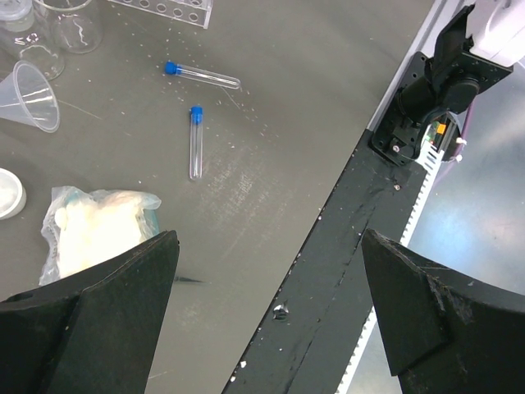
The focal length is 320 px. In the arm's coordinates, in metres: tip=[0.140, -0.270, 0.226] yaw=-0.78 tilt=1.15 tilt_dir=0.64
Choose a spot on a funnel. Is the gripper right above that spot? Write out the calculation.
Funnel: at (33, 94)
Where the gripper would land: (208, 262)
Error right in the picture ≈ -0.172 m
Error up in the picture ≈ 0.144 m
Picture right, in the arm's axes = (cos(yaw), sin(yaw)) = (cos(-0.78), sin(-0.78)) = (0.711, -0.703)
Picture up, in the arm's axes = (-sin(yaw), cos(yaw)) = (0.703, 0.711)
Move = error right × picture right + error up × picture up = -0.172 × (0.711, -0.703) + 0.144 × (0.703, 0.711) = (-0.021, 0.223) m
Target = tip + move = (0.140, -0.270) + (-0.021, 0.223) = (0.119, -0.047) m
Length of the move = √((-0.021)² + 0.223²) = 0.224 m
Lined up (within 0.02 m)? 0.224 ≥ 0.02, so no
